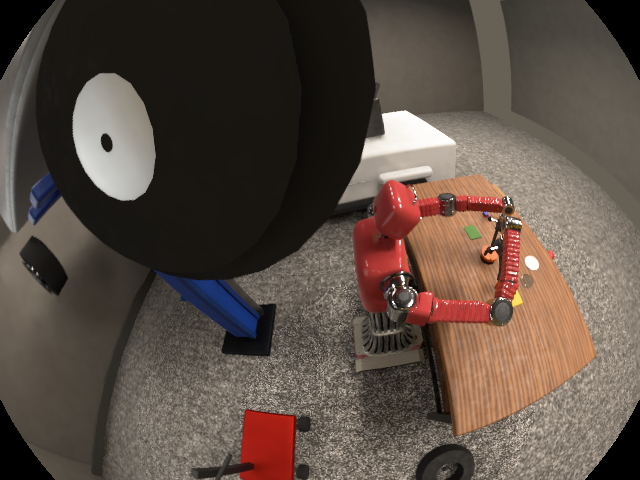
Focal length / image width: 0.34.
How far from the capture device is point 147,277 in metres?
3.08

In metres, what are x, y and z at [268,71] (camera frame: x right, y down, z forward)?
(-0.036, -0.119, 0.117)

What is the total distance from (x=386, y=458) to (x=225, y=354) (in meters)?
1.86

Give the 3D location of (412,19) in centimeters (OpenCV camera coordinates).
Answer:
(272.9, -650.4, 350.0)

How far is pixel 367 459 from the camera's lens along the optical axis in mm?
970

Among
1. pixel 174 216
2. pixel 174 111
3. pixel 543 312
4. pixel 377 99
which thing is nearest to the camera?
pixel 174 111

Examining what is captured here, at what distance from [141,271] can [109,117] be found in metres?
4.86

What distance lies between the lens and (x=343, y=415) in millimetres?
1296

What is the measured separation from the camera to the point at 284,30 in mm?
95

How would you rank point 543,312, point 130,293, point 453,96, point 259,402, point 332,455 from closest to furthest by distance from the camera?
point 543,312
point 332,455
point 259,402
point 130,293
point 453,96

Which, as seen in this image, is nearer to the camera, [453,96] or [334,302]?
[334,302]

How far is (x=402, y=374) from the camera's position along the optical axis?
55.47 inches

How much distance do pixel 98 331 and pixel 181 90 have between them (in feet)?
14.84

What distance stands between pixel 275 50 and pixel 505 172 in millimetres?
4328

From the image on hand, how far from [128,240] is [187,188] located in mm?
177

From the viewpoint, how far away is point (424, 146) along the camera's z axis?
6.615 feet

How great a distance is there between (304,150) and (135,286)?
485.5 cm

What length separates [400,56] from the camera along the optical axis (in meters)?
4.48

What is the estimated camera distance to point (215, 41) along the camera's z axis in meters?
0.10

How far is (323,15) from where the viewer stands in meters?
0.10

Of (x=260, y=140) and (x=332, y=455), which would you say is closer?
(x=260, y=140)

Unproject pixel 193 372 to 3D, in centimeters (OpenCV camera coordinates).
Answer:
(-145.1, 151.9, 184.3)

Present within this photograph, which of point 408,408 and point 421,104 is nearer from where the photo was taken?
point 408,408
